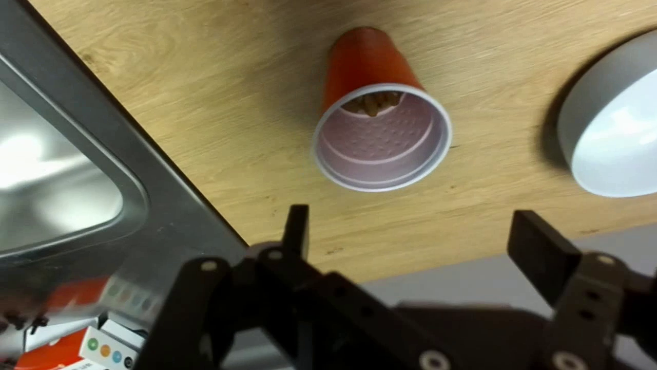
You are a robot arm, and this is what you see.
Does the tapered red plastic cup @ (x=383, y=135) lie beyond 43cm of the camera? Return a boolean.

false

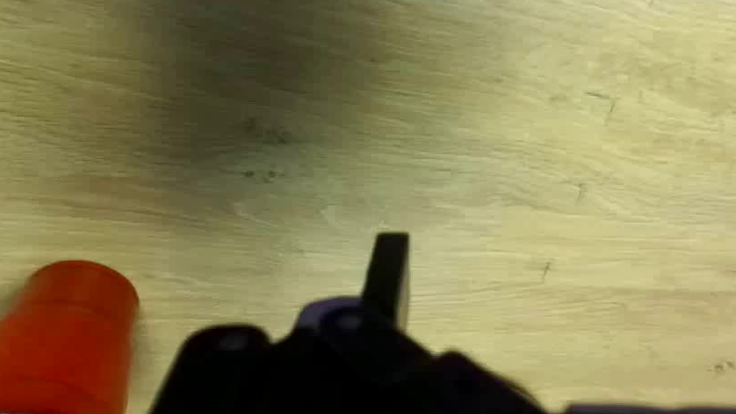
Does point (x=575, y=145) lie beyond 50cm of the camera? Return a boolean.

false

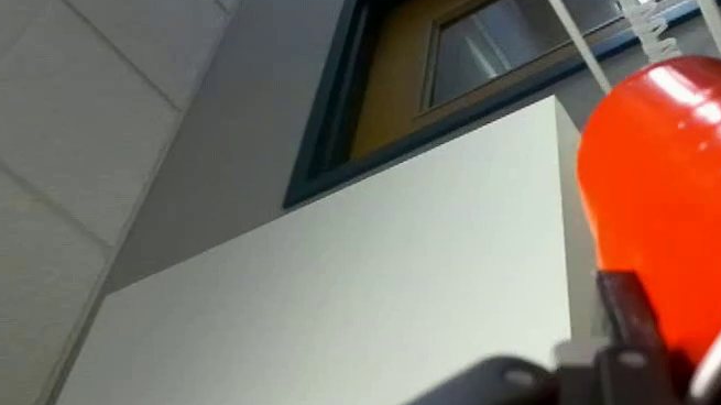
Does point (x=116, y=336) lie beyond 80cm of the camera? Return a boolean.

true

